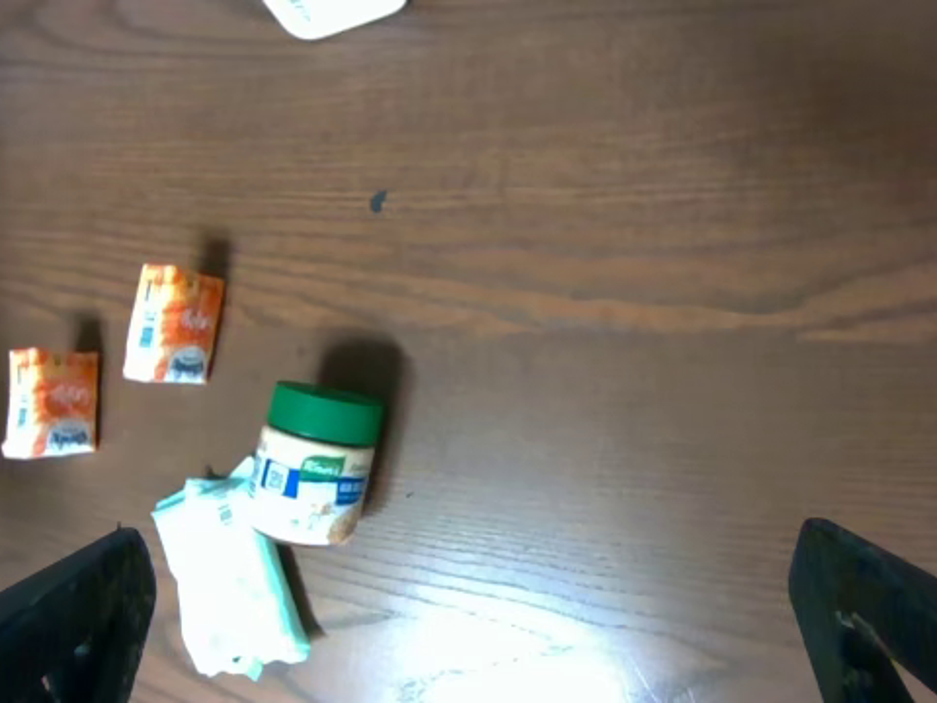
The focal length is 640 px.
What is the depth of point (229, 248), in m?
0.448
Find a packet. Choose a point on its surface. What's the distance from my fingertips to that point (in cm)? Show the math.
Where the fingertips would meet: at (459, 581), depth ≈ 9.5 cm
Packet: at (174, 325), depth ≈ 40.5 cm
Ahead = object depth − fingertip depth = 40.5 − 9.5 = 31.0 cm
Right of the fingertips ≈ -18.3 cm
Down from the fingertips ≈ -5.0 cm
Distance = √(ahead² + right² + down²) = √(31.0² + (-18.3)² + (-5.0)²) = 36.3 cm
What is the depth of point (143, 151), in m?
0.476
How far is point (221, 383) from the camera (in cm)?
44.2
